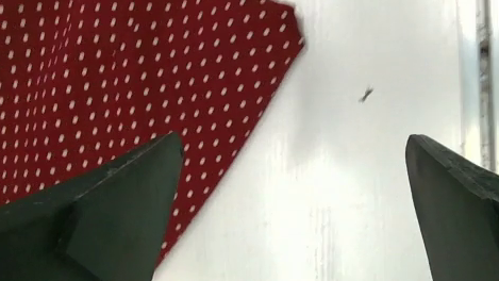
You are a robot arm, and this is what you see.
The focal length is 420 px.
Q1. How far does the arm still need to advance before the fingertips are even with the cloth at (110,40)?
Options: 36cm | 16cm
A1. 16cm

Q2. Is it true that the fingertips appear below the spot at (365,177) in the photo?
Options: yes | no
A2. no

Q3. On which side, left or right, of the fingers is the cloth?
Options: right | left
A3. left

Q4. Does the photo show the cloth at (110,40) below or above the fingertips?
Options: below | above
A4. above

